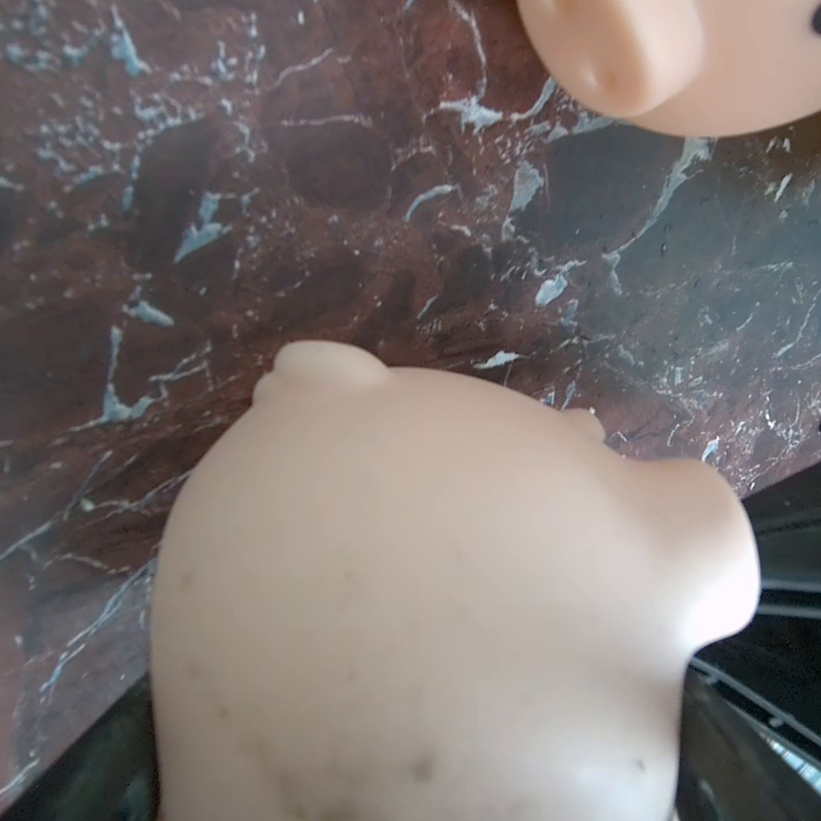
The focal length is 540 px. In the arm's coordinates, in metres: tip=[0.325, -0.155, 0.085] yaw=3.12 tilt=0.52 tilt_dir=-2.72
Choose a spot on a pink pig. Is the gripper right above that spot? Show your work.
Pink pig: pixel (418, 617)
Going straight down, the gripper lands at: (411, 693)
Offset right in the image ≈ -0.008 m
Offset up in the image ≈ 0.028 m
Image right, in the arm's axes = (cos(yaw), sin(yaw)) = (cos(3.12), sin(3.12)) = (-1.000, 0.022)
Image up, in the arm's axes = (-sin(yaw), cos(yaw)) = (-0.022, -1.000)
Move = offset right × image right + offset up × image up = -0.008 × (-1.000, 0.022) + 0.028 × (-0.022, -1.000) = (0.007, -0.028) m
Goal = tip + move = (0.325, -0.155) + (0.007, -0.028) = (0.332, -0.183) m
Length of the move = √(0.007² + (-0.028)²) = 0.029 m
Lined up (within 0.02 m)? 0.029 ≥ 0.02, so no
